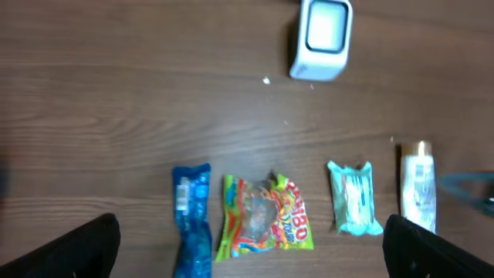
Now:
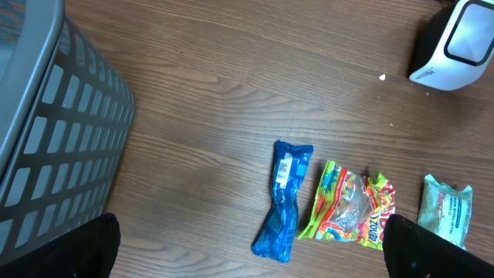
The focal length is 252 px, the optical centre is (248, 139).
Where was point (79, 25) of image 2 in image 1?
out of view
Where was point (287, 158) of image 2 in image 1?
[184, 183]
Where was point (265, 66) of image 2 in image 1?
[146, 95]
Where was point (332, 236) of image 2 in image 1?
[248, 250]
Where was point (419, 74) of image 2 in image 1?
[296, 71]
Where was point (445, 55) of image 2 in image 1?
[309, 49]
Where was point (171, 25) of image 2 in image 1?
[33, 75]
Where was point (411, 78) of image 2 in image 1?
[292, 76]
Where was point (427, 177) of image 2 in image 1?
[329, 165]
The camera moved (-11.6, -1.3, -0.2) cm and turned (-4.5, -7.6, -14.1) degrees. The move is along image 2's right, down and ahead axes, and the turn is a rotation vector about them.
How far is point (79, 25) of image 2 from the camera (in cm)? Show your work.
Match in image 1: out of view, so can't triangulate
Depth by eye ≈ 39.9 cm
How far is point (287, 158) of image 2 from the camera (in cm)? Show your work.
Match in image 1: (184, 183)
Lens distortion: small
Corrected for the turn = (184, 183) rotated by (4.5, 7.6, 14.1) degrees = (213, 150)
Parallax in x = 213 − 287 = -74 px
Pixels from centre = 213 − 248 = -35 px
Depth = (focal length × move right − pixels from centre × move ahead) / parallax = (252 × (-11.6) − (-35) × (-0.2)) / (-74) = (-2923.2 − 7) / (-74) = -2930.2 / (-74) = 39.6 cm
